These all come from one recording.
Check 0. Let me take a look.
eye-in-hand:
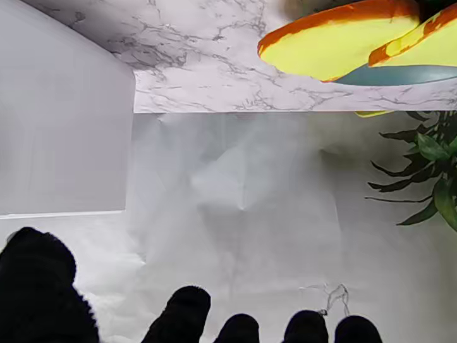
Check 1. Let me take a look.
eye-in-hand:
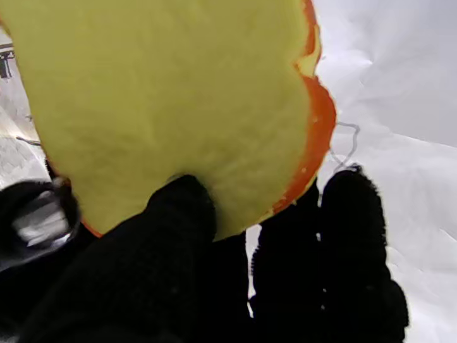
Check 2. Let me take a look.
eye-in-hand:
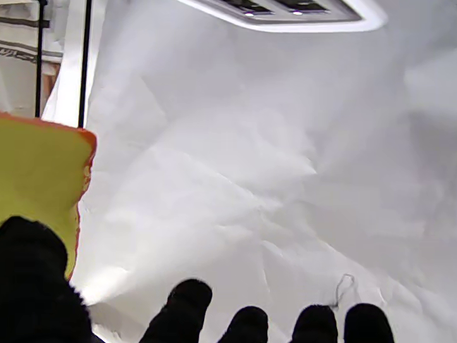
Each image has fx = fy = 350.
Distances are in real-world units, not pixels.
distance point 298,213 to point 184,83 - 0.426 m
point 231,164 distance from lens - 0.873 m
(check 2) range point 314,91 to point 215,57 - 0.249 m
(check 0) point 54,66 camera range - 0.268 m
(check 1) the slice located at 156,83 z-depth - 0.104 m
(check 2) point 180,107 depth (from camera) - 0.882 m
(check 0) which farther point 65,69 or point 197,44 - Point 197,44
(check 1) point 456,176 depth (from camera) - 0.630 m
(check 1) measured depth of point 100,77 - 0.110 m
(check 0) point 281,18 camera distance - 0.289 m
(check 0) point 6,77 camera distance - 0.231 m
